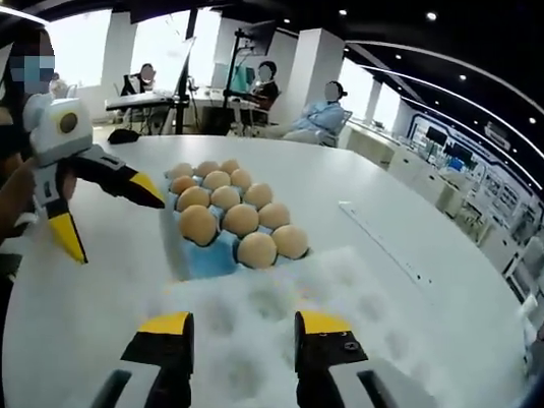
Question: If the wrist camera were rolled a half turn about its viewing axis before the shot, which side of the white strip at x=365, y=67 would the brown egg at x=241, y=220 appear on, left or right?
Answer: Right

Question: Which side of the brown egg at x=241, y=220, left or right from the camera's view, can a gripper come in from sideways with no risk of bumping the white strip at x=365, y=67?
Answer: Left

Question: If the white strip at x=365, y=67 and the brown egg at x=241, y=220 swapped places, would the white strip at x=365, y=67 end up farther from the camera than it is now?
Answer: No

